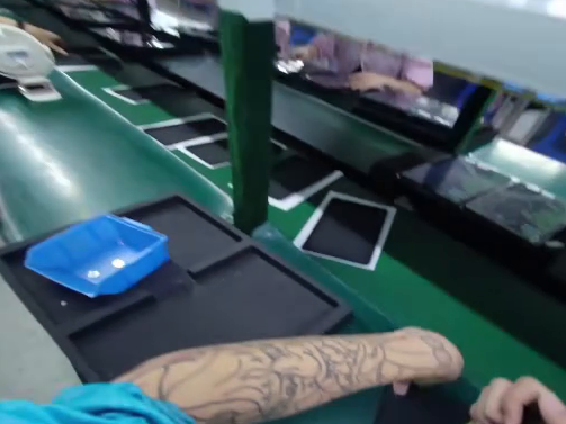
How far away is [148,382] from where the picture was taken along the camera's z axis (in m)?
0.208

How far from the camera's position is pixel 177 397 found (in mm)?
199

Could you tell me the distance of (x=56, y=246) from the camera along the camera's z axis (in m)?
0.537

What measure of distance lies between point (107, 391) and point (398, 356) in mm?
215

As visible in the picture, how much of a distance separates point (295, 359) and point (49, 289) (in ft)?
1.429

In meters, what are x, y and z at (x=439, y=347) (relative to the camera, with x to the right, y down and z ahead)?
(0.149, 0.171, 0.305)

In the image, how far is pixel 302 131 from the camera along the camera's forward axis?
136.9 cm

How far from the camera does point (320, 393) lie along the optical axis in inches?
9.43

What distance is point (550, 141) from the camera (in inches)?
91.84

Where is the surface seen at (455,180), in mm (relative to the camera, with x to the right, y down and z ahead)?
(409, -97, 792)

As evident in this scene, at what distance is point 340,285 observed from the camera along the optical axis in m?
0.519

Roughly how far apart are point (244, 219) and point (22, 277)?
321mm

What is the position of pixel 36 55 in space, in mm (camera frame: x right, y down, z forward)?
(-635, -539, 1056)

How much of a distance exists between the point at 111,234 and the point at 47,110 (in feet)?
2.409

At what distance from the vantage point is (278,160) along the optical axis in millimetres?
840

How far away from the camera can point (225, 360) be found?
0.229 meters

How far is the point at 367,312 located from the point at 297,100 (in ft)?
3.670
